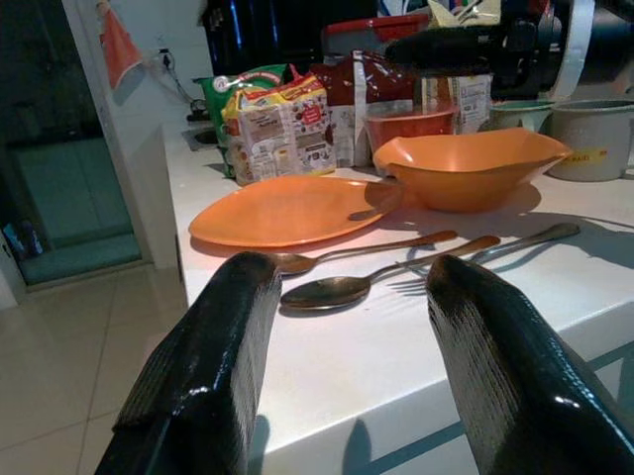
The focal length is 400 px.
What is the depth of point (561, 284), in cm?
28.3
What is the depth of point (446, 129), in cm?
53.6
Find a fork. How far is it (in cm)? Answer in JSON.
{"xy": [565, 230], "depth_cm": 35.3}
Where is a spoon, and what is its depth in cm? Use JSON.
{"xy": [333, 292], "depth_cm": 29.2}
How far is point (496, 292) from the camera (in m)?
0.075
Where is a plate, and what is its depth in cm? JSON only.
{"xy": [280, 212], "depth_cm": 49.0}
